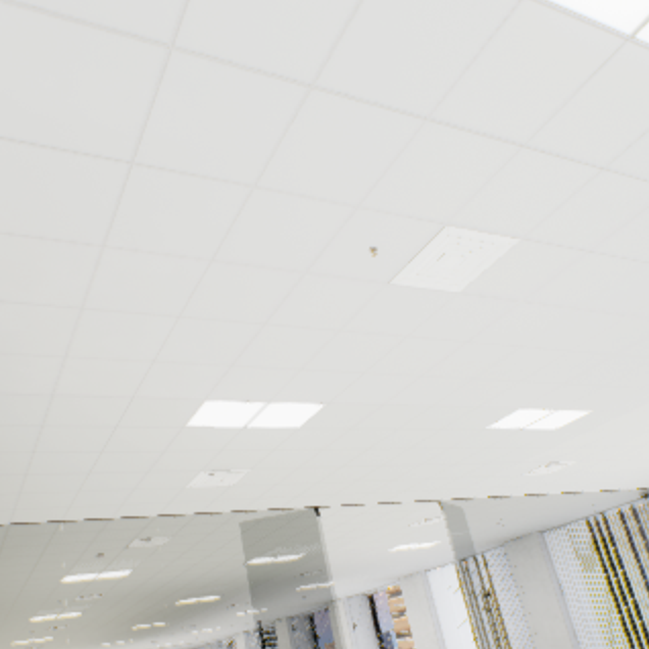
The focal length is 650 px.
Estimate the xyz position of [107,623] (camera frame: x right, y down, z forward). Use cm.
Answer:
(-522, 718, 1443)

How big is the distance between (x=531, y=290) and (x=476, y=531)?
912 centimetres

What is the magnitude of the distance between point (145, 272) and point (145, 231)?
294 millimetres

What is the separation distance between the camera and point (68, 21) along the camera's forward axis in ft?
6.46

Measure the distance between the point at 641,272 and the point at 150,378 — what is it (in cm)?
302

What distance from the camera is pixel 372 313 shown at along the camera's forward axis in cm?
386

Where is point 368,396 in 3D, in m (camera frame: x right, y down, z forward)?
(0.32, 0.58, 4.98)

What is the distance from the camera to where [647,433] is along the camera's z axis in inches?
304

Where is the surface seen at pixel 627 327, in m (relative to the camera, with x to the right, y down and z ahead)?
(2.11, 0.06, 4.82)

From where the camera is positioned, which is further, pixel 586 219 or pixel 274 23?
pixel 586 219

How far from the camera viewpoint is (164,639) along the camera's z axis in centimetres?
2147

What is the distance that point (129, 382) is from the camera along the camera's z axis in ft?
13.0

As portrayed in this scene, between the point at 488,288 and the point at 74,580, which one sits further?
the point at 74,580

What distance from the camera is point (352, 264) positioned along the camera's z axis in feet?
11.1

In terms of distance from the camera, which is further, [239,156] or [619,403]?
[619,403]

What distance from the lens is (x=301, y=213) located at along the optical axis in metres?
2.94

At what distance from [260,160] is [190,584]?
10.7m

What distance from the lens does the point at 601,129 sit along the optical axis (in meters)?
2.92

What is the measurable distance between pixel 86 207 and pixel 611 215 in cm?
253

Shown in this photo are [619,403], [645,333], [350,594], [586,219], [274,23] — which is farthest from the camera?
[350,594]

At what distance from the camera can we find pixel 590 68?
261 centimetres

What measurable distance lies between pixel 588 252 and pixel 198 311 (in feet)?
7.02

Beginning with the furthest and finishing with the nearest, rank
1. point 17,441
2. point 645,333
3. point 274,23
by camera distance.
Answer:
point 645,333
point 17,441
point 274,23
